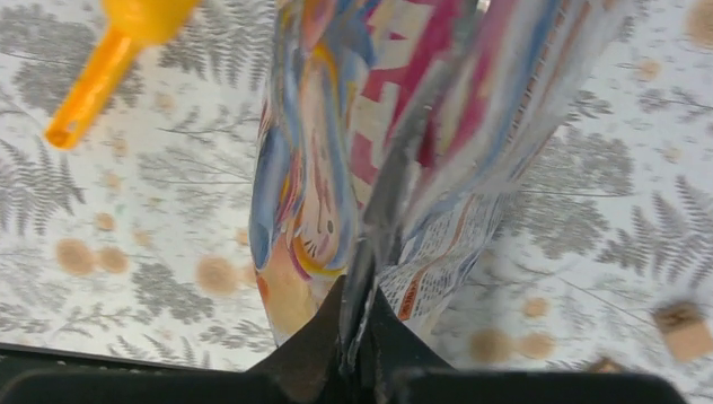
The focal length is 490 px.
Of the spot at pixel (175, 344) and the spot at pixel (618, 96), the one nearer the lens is the spot at pixel (618, 96).
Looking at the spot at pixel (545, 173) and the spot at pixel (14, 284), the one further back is the spot at pixel (14, 284).
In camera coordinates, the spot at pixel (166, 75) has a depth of 40.3 centimeters.
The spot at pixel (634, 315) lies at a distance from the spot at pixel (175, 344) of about 43.3 centimeters.
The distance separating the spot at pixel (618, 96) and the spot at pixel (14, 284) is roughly 58.6 centimeters.
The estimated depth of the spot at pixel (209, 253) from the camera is 45.1 centimeters.
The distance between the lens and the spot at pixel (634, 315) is 40.7 centimeters.
